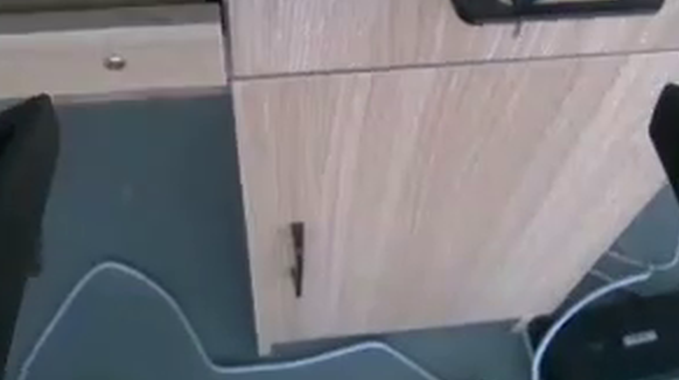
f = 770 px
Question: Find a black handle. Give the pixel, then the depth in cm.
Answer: (593, 8), 37.8 cm

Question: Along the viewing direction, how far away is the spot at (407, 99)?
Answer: 45.6 cm

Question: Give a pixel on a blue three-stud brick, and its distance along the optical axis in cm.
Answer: not in the image

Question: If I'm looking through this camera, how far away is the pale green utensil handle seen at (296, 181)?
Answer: not in view

